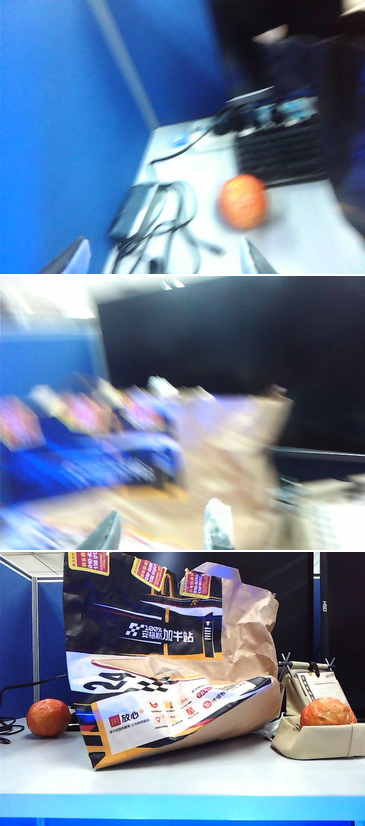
Would the hand remain short of the blurred bag located at <228, 447> following a 40 centimeters forward move along its axis? no
Which way must you shift to be aligned with the blurred bag located at <228, 447>: left or right? The blurred bag located at <228, 447>? right.
